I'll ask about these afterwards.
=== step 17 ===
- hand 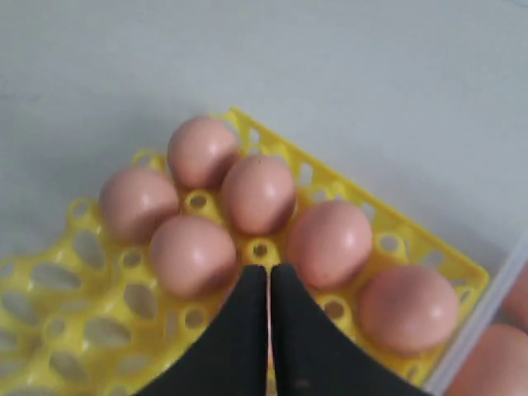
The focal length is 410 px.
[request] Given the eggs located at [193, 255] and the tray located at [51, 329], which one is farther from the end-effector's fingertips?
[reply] The tray.
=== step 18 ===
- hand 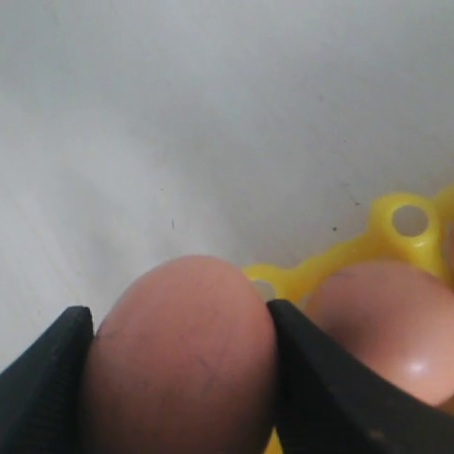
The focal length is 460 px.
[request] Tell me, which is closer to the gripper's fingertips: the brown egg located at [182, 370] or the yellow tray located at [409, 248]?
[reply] The brown egg.
